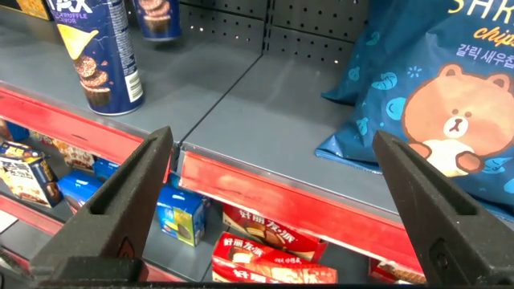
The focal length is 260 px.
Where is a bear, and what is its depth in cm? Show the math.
Location: (458, 117)
Edges: (457, 65), (457, 175)
Size in pixels = 175 - 65 = 110 px
True size ≈ 9.4 cm
Distance from the camera = focal length · true size / size in pixels = 260 · 9.4 / 110 = 22.2 cm
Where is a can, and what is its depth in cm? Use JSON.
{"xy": [91, 22], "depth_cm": 24.4}
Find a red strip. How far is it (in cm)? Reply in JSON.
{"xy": [311, 213], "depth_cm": 25.1}
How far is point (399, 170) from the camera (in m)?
0.101
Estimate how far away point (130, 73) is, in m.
0.293
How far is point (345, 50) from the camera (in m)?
0.418
